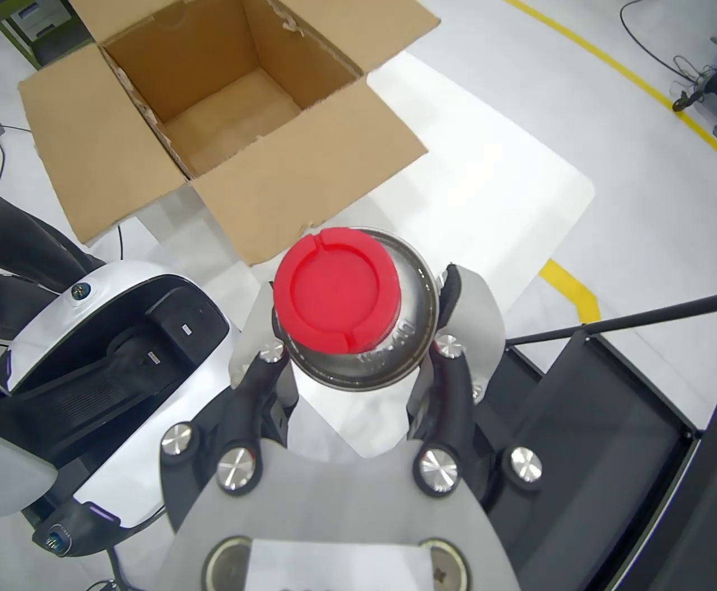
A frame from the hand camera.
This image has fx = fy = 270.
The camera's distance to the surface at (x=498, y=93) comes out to 132.9 cm.
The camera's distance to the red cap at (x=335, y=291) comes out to 8.3 cm.
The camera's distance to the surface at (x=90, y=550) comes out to 50.8 cm.
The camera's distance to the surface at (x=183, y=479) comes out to 6.3 cm.
